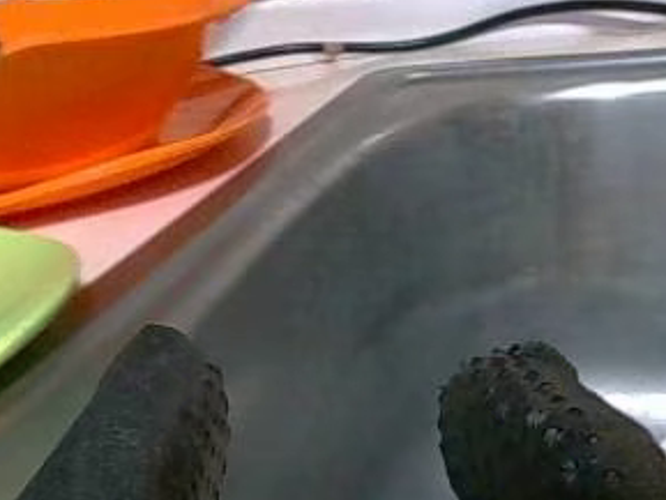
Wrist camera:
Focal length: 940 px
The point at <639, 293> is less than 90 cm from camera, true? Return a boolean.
true
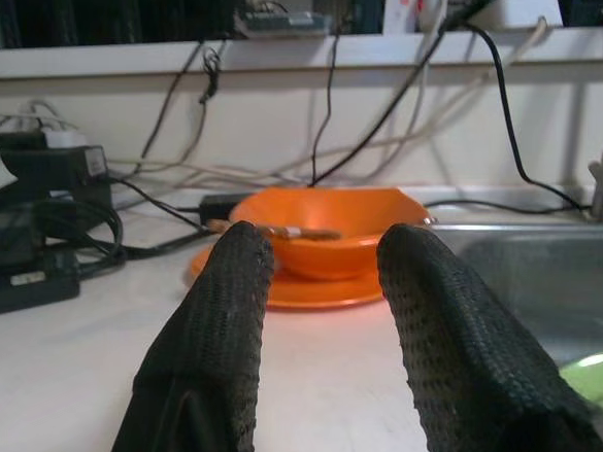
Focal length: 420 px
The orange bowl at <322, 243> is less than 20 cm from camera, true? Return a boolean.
false
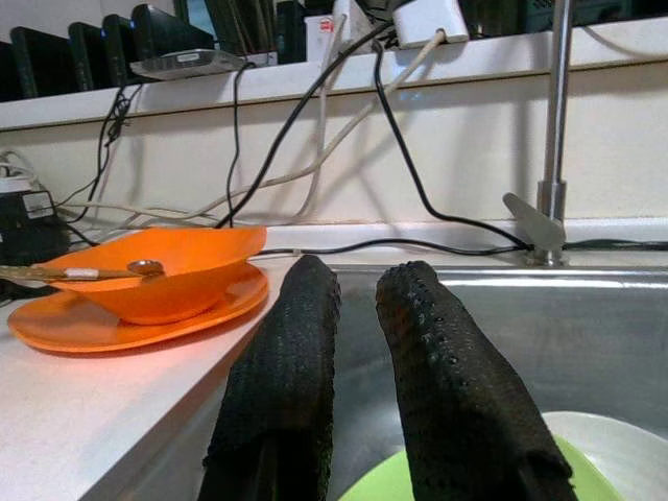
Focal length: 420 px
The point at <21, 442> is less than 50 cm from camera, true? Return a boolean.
true
